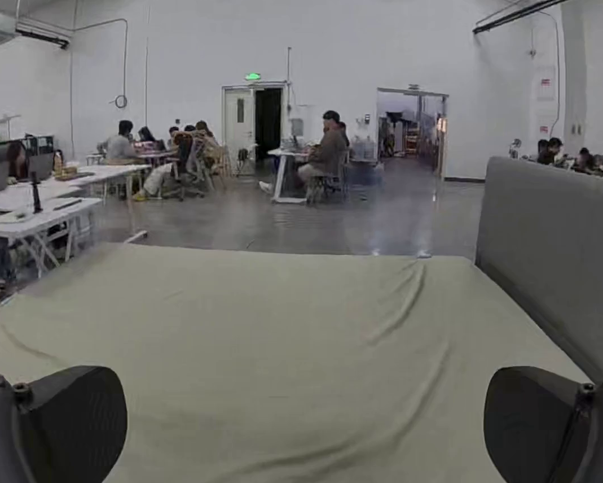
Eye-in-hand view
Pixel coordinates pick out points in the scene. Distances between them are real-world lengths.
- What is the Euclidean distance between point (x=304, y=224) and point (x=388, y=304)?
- 282.2 centimetres
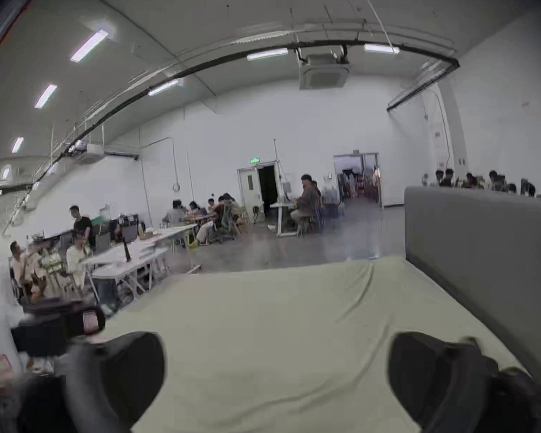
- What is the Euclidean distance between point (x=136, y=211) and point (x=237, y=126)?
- 593.5 centimetres
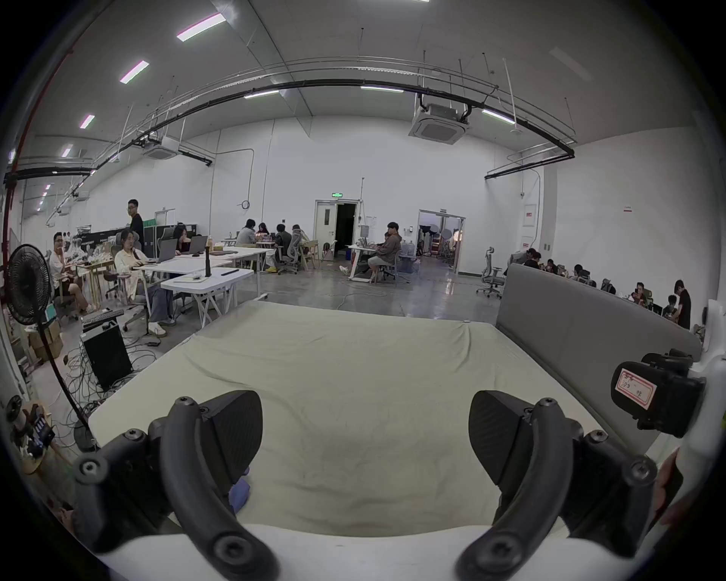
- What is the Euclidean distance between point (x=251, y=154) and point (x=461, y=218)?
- 804.4 centimetres
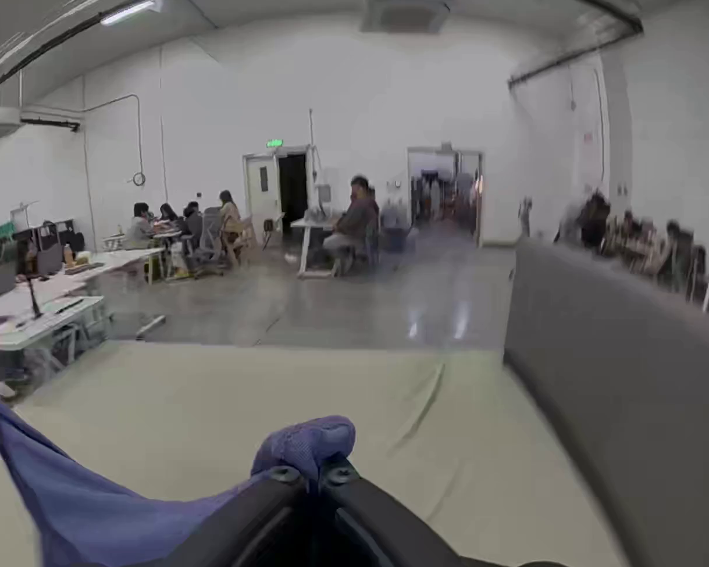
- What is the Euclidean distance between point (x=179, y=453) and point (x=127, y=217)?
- 821.6 centimetres
